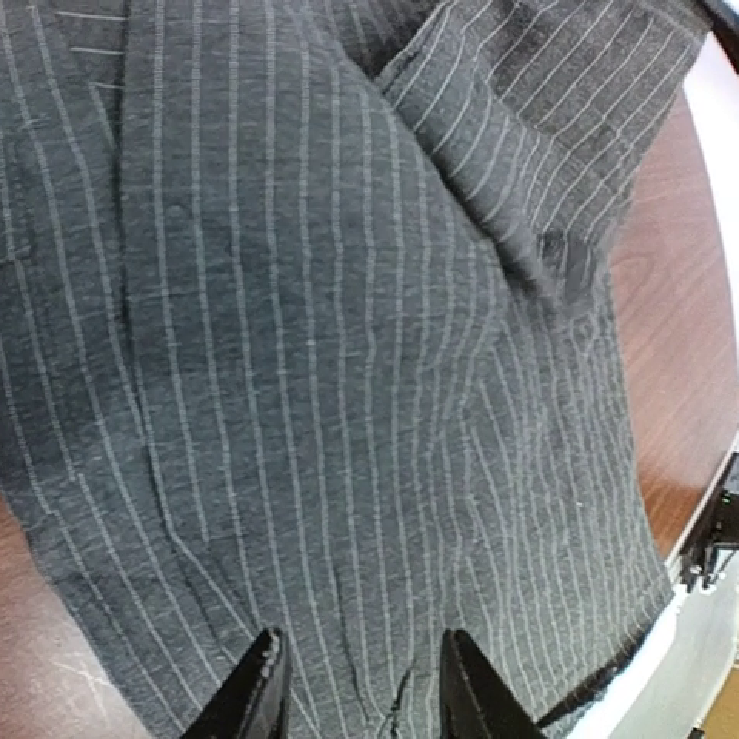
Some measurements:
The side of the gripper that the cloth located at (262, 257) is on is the left.
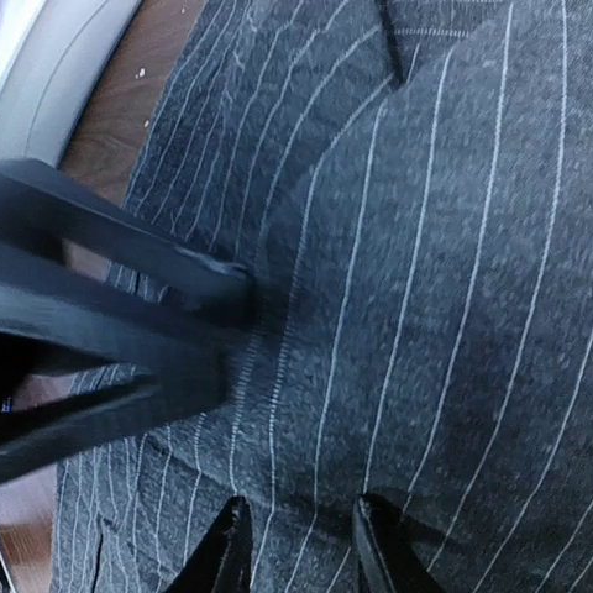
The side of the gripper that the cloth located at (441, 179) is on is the right.
